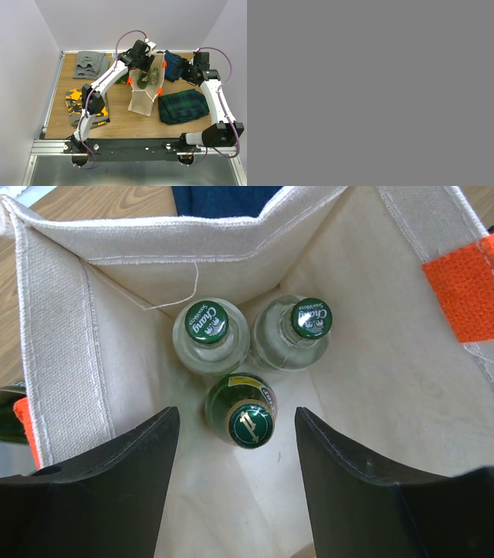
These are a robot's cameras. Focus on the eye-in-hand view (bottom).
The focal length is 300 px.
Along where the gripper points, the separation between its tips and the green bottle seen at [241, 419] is 0.3 inches.
